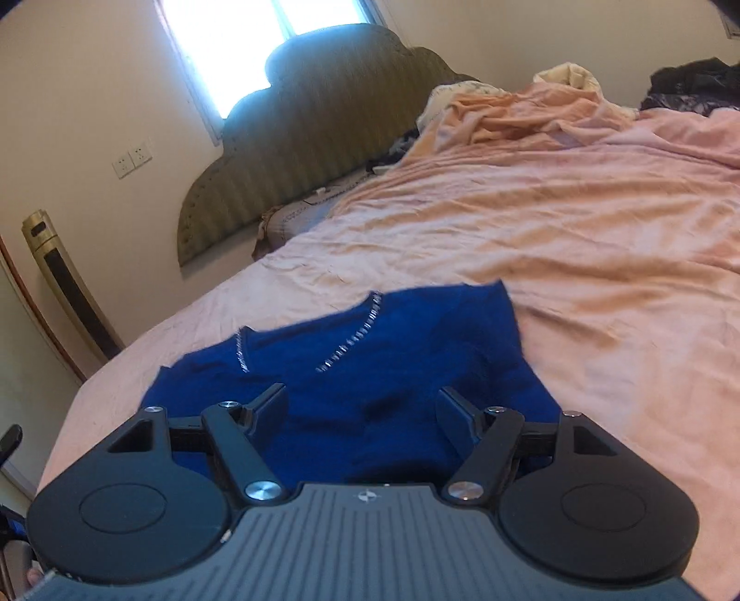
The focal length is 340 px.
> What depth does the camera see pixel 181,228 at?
Its depth is about 128.0 cm.
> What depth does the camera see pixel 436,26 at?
Its depth is about 158.7 cm.
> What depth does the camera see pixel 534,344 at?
Its depth is about 22.1 cm.
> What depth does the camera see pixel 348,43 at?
Its depth is about 137.1 cm.
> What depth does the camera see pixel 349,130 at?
Its depth is about 151.4 cm.
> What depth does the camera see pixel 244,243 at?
Its depth is about 144.3 cm.
